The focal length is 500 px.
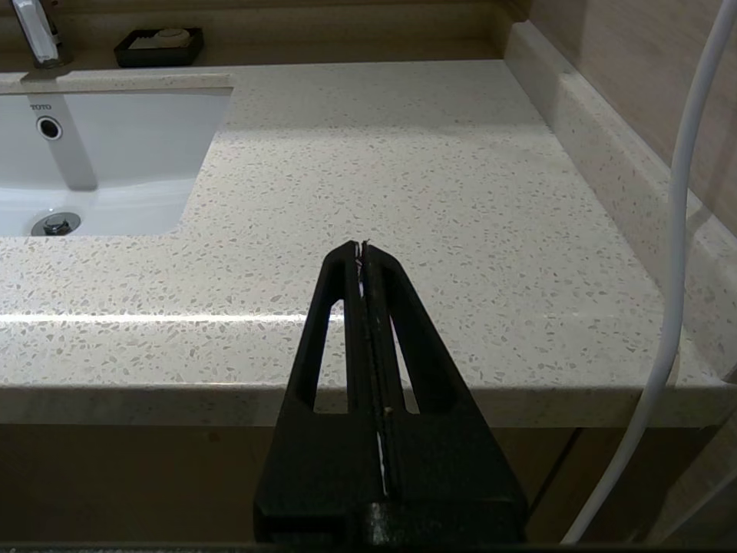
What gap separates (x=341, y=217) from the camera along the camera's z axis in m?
0.341

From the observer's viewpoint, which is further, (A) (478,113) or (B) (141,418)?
(A) (478,113)

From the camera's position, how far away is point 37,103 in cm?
53.7

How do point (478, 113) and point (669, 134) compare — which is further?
point (478, 113)

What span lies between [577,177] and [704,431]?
186 millimetres

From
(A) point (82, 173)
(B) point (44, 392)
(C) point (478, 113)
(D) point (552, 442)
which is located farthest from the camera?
(A) point (82, 173)

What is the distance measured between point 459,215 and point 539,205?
0.190ft

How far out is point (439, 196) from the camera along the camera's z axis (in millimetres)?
362

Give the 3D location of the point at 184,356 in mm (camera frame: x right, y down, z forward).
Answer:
(-97, 42, 253)

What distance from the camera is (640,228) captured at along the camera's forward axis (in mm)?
316

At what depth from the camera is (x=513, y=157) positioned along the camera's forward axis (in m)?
0.401

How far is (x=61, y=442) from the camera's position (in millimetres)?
302

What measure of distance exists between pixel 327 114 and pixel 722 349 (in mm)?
348

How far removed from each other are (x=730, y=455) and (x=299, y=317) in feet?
0.773

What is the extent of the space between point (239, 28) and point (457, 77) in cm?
29.1

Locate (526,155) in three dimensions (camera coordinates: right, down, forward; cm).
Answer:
(12.3, -9.5, 40.2)

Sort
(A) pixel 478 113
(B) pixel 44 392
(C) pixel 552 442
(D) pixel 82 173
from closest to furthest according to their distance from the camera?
(B) pixel 44 392
(C) pixel 552 442
(A) pixel 478 113
(D) pixel 82 173

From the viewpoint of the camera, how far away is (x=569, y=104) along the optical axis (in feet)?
1.304

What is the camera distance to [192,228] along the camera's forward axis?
333mm

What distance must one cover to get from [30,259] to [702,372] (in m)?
0.396

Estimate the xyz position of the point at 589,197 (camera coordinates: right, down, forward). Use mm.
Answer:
(155, -56, 362)

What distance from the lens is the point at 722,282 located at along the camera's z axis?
25.4 cm

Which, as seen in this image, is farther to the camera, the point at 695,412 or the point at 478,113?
the point at 478,113
